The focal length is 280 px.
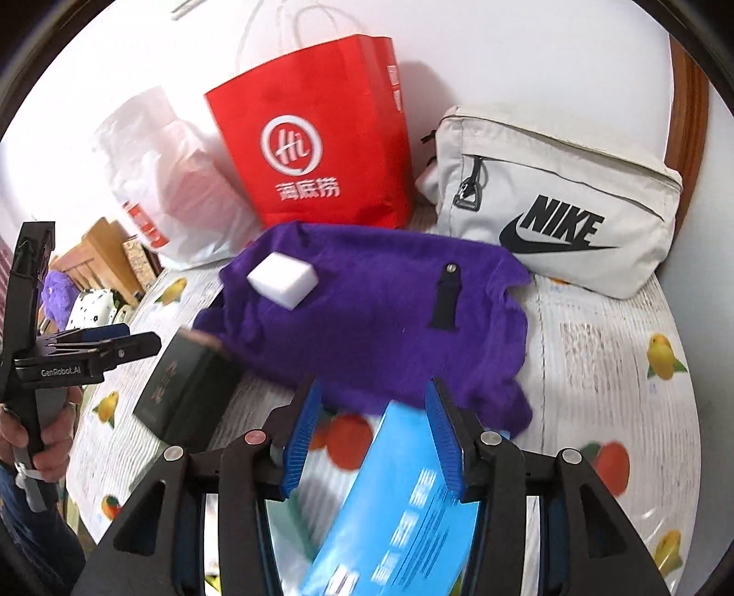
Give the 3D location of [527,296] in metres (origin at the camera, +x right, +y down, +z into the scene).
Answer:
(0.175, -0.018, 0.285)

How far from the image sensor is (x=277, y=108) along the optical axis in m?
0.252

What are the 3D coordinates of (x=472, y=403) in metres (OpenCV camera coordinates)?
(0.075, 0.069, 0.196)

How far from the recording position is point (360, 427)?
0.766 ft

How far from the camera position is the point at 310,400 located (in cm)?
10.3

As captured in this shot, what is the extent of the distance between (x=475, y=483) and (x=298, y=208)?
0.392 metres

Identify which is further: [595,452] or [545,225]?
[545,225]

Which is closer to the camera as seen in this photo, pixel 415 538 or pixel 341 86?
pixel 415 538

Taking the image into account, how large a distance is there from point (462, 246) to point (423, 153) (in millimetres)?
175

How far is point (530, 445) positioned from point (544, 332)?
11.9 cm

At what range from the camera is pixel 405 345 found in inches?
10.75

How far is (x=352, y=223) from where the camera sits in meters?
0.368

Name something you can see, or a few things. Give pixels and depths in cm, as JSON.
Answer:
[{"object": "grey Nike pouch", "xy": [560, 216], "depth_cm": 23.8}, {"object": "blue box", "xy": [404, 514], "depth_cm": 13.5}]

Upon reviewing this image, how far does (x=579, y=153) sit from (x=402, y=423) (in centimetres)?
31.7

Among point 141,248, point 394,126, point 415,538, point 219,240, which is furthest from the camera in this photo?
point 141,248

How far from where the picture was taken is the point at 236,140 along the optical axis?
29.9 centimetres

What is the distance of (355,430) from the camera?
23.3 centimetres

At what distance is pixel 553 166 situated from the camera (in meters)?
0.223
